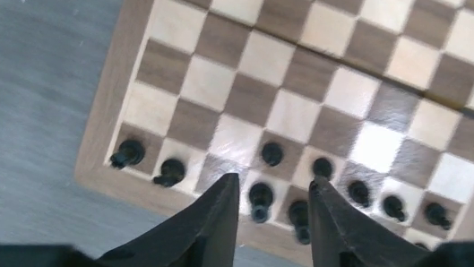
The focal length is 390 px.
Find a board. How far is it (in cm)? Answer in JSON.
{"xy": [213, 90], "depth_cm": 25.9}
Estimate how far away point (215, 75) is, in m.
0.257
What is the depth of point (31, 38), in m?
0.277
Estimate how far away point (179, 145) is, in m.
0.266
